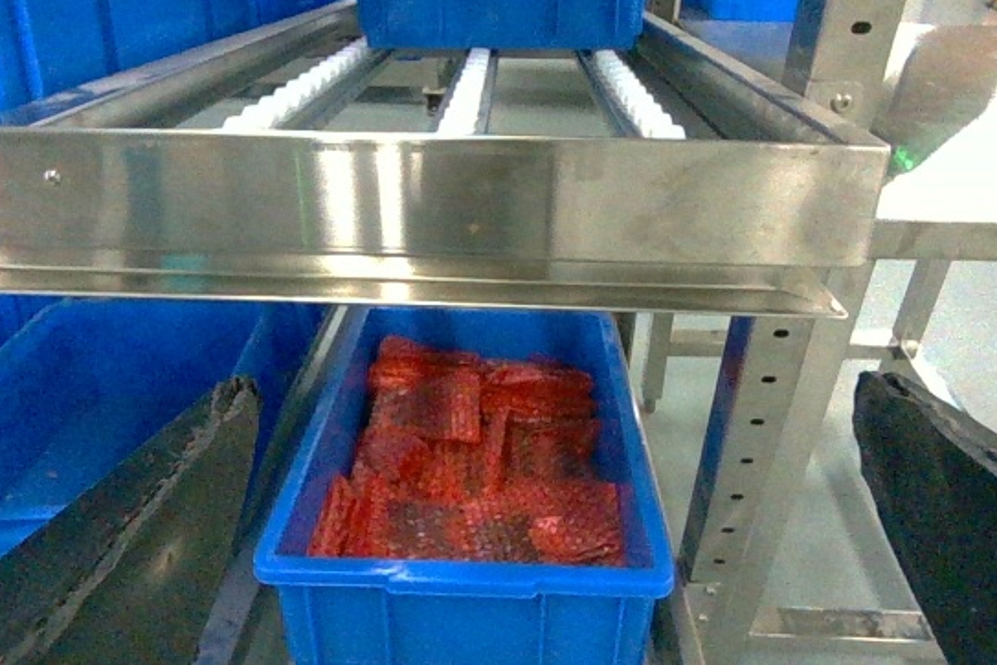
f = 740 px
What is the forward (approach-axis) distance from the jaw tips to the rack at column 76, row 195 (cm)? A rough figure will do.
approx. 27 cm
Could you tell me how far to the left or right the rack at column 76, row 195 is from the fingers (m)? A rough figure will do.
left by 0.23 m
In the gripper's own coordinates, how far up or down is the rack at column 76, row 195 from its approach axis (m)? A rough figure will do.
down by 0.11 m
